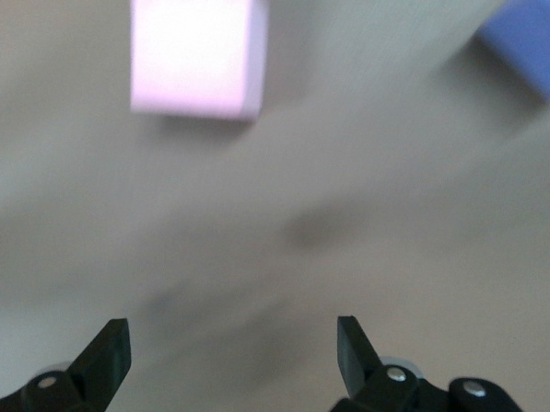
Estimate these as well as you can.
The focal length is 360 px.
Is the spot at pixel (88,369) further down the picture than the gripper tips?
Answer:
Yes
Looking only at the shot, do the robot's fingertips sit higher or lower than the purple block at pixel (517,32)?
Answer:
Lower
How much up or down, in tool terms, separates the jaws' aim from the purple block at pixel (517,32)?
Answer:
Up by 13.6 cm
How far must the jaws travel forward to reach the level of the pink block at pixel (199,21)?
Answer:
1.7 cm
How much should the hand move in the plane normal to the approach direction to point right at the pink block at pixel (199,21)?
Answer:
Left by 1.6 cm, up by 13.8 cm
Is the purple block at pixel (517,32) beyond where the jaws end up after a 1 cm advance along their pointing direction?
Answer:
Yes
